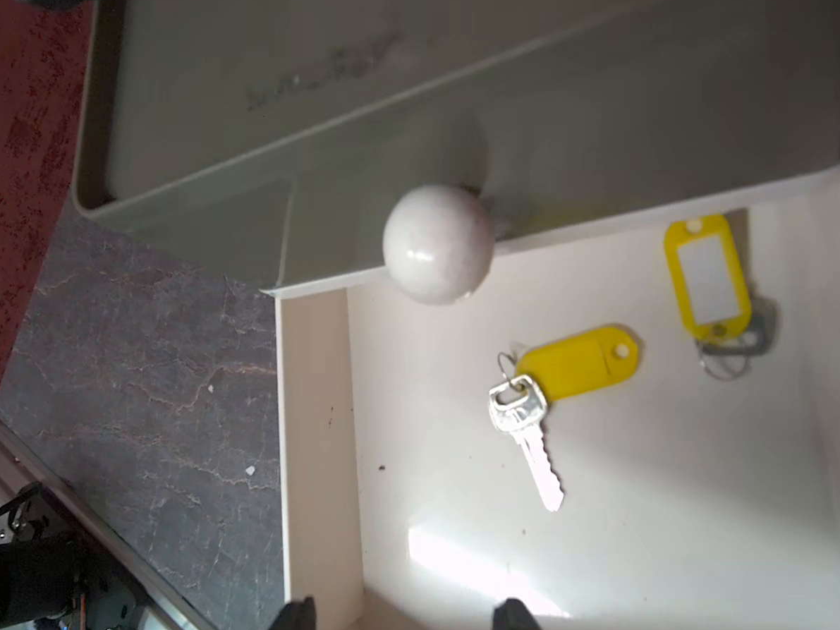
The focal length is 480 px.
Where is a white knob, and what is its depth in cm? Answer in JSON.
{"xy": [439, 228], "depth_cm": 11.3}
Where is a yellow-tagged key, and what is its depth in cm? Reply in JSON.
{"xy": [594, 360], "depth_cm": 19.5}
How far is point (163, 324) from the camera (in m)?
0.455
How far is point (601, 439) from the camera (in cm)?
19.4
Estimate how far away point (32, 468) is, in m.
0.516
